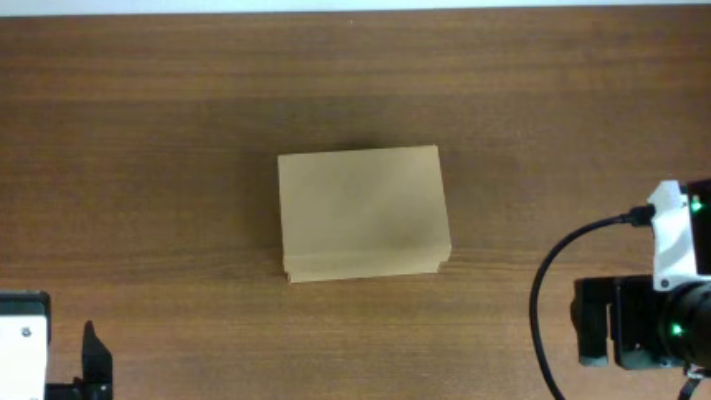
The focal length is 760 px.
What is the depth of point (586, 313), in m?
0.557
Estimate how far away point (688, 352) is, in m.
0.493
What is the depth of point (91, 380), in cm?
57.0
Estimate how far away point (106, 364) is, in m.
0.564
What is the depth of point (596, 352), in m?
0.564
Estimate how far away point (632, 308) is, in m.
0.537
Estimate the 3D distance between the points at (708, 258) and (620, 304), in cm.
9.6
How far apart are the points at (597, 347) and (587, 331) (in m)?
0.018
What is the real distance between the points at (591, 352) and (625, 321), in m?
0.040
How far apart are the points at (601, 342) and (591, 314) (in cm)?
2.5
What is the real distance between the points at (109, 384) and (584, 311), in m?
0.359
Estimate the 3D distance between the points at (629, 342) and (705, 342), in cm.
7.7
